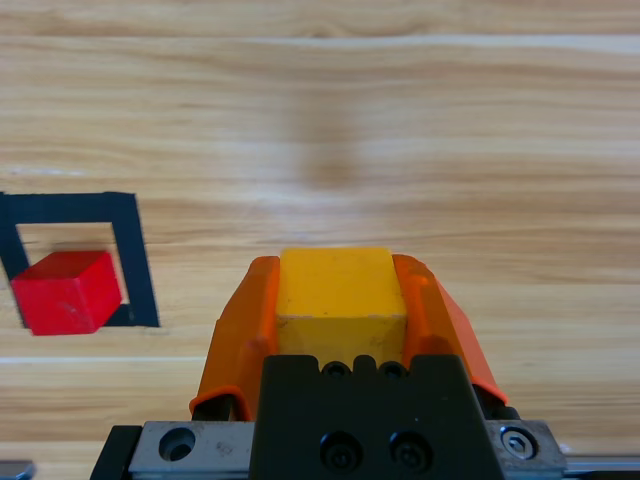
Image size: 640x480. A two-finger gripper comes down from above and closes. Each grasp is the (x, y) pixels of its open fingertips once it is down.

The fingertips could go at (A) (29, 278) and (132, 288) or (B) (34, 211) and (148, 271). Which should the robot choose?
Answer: A

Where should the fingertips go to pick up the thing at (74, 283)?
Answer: [[25, 241], [137, 293]]

